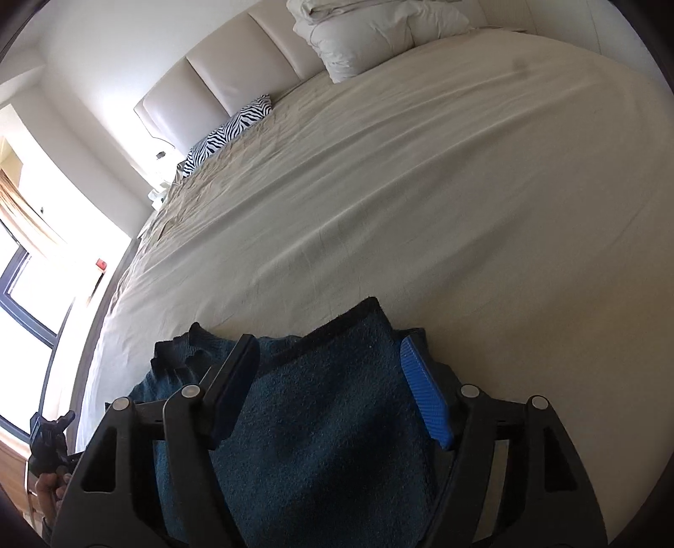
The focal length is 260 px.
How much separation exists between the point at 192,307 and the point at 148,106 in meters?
1.718

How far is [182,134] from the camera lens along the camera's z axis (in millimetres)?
1352

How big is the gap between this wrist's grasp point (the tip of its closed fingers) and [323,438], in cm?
7.1

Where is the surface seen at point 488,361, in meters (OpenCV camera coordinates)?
(0.098, 0.055, 0.130)

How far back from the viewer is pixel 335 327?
0.631 feet

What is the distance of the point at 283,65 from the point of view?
3.655 feet

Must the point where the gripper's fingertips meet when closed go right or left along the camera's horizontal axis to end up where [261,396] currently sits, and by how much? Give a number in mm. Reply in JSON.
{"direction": "left", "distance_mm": 54}

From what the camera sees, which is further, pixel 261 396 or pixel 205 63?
pixel 205 63

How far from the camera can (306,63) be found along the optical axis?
3.575 ft

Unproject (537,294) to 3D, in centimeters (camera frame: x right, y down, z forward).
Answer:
(14.1, 1.6, 13.3)

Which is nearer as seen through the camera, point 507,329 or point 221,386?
point 221,386

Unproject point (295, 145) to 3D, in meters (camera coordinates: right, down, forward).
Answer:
(-0.070, -0.283, 0.537)

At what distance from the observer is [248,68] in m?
1.110

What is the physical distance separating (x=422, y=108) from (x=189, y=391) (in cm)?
46.5

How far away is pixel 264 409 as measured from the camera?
182 mm

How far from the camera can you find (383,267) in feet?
0.722

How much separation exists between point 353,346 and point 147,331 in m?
0.445

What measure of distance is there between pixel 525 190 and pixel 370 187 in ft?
0.576

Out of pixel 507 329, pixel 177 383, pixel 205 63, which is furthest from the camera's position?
pixel 205 63

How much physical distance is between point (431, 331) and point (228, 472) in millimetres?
197

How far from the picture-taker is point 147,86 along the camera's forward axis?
1124 millimetres

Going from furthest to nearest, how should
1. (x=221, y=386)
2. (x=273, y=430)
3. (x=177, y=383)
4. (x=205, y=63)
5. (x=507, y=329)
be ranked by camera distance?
1. (x=205, y=63)
2. (x=177, y=383)
3. (x=273, y=430)
4. (x=507, y=329)
5. (x=221, y=386)

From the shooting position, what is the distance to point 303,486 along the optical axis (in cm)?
12.3

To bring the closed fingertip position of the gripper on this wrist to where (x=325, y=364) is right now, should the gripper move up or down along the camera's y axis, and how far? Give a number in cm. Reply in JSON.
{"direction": "down", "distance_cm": 3.1}

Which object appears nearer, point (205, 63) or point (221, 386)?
point (221, 386)

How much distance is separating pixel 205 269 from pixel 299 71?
1.322 metres

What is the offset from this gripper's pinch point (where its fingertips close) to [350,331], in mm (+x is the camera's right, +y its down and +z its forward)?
(16, 7, 57)
